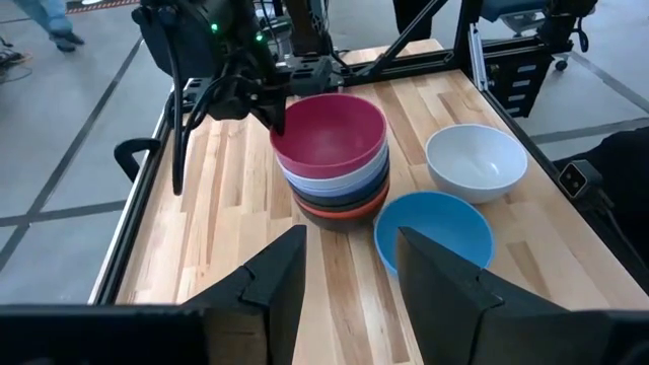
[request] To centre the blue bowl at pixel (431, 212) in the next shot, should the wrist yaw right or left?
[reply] right
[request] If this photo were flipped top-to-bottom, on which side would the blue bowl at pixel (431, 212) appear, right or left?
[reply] right
